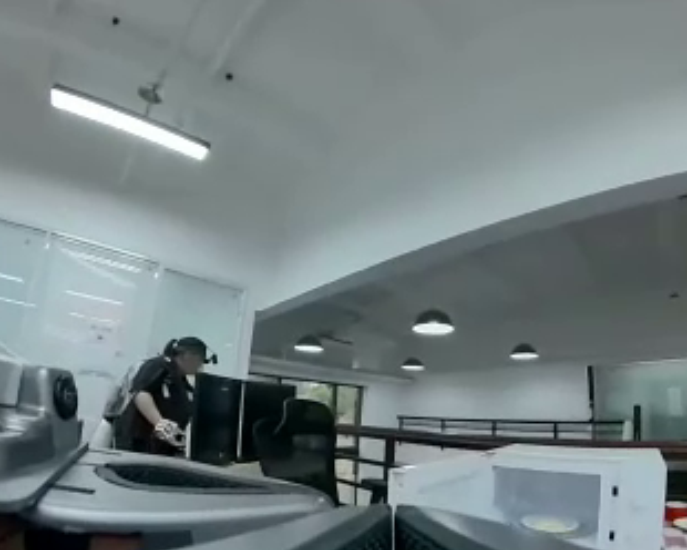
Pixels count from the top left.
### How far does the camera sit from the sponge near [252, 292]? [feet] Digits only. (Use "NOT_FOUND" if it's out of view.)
NOT_FOUND

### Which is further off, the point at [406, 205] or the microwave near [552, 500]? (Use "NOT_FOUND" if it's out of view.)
point at [406, 205]

